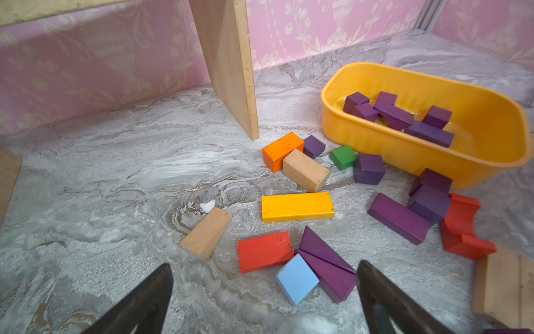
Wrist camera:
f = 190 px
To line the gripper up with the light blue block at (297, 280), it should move 31 millimeters right and 84 millimeters down.
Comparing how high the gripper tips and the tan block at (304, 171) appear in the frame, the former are lower.
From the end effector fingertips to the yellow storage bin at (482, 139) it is 387 millimeters.
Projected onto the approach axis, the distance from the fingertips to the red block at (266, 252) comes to 82 millimeters.
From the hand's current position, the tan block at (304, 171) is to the right.
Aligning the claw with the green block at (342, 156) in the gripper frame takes 117 millimeters right and 30 millimeters down.
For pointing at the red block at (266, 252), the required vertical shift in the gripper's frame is down.
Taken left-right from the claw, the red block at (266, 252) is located 1 millimeter right.
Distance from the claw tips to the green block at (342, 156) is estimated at 230 millimeters.
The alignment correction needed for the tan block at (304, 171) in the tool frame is 54 millimeters right and 34 millimeters down.
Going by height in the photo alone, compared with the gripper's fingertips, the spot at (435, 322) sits lower.
